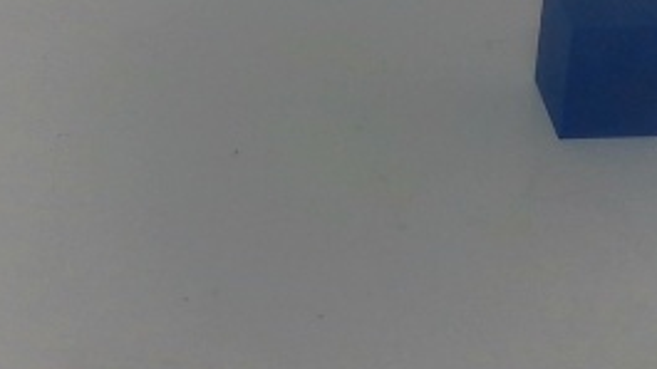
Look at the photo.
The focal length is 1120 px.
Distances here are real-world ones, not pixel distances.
What distance is there between point (546, 204) and point (281, 35)? Use a full sentence.

The real-world distance between point (546, 204) and point (281, 35) is approximately 18 cm.

What distance is there between point (348, 201) and point (405, 58)? Use a full sentence.

The real-world distance between point (348, 201) and point (405, 58) is approximately 12 cm.

What distance is there between point (271, 216) and point (48, 90)? Use a full sentence.

The real-world distance between point (271, 216) and point (48, 90) is approximately 15 cm.

Which has the larger depth value, point (271, 216) or point (48, 90)? Use a full sentence.

For point (271, 216) versus point (48, 90), the deeper object is point (48, 90).

